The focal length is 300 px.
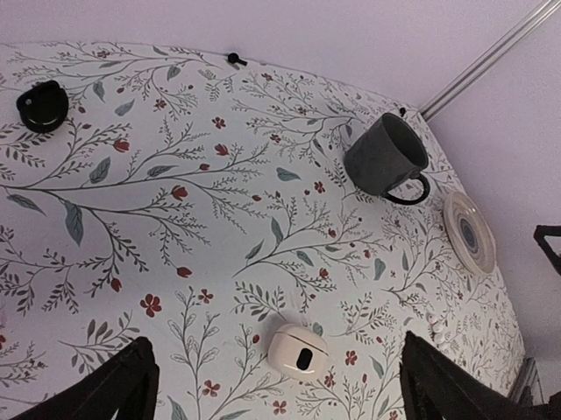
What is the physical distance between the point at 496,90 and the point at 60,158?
0.857 m

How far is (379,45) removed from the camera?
18.65 inches

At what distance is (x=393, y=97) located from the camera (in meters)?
0.649

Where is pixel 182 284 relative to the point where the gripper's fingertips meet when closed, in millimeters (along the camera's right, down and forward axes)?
(-77, 11, 133)

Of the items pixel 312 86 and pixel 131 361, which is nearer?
pixel 131 361

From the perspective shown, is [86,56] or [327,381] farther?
[86,56]

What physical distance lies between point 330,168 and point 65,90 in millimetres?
337

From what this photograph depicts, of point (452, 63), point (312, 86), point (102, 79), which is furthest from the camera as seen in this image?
point (452, 63)

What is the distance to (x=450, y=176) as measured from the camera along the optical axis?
622mm

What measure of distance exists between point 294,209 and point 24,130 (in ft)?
0.956

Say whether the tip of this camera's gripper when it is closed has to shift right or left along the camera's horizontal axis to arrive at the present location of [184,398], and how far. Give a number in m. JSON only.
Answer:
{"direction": "left", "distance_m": 0.070}

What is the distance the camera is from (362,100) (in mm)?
552

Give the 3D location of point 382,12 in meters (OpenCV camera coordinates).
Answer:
(0.171, -0.317, 0.398)

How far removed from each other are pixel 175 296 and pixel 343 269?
18.2 cm

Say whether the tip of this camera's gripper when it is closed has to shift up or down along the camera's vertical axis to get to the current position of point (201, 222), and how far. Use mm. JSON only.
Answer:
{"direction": "up", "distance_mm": 37}

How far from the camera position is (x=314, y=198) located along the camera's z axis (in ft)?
1.142

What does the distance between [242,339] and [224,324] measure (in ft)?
0.065

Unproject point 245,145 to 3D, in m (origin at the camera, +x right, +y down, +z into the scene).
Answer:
(-0.036, -0.069, 0.333)

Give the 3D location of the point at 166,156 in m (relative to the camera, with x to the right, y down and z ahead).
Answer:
(-0.108, -0.049, 0.274)

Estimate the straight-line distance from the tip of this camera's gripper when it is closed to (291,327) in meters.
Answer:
0.149

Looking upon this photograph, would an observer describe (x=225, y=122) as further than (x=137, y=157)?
Yes

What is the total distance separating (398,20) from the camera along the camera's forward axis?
16.54 inches

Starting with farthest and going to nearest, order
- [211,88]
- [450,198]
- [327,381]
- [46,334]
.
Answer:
[450,198] > [211,88] > [327,381] > [46,334]

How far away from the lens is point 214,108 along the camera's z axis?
0.337m

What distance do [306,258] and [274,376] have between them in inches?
4.83

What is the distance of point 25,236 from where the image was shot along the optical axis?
6.85 inches

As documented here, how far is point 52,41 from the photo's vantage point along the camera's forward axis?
0.257 m
